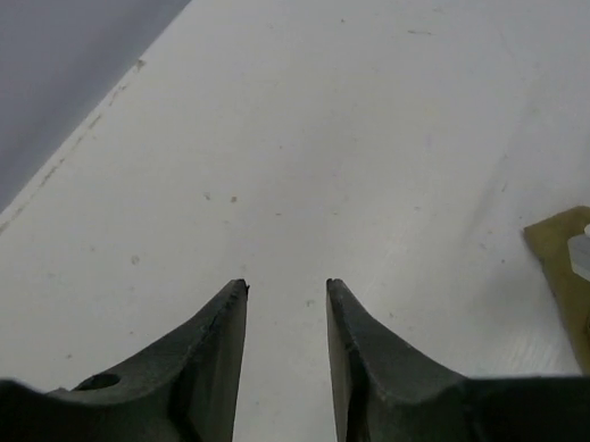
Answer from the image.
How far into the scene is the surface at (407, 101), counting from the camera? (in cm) Maybe 45.0 cm.
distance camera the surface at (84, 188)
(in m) Roughly 0.461 m.
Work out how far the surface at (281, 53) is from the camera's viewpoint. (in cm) I'd say 49.8 cm.
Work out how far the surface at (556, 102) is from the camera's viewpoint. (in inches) The camera is 16.8 in from the surface at (556, 102).
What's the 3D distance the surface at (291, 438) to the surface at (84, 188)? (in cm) That's roughly 31.6 cm.
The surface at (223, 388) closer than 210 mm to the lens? yes
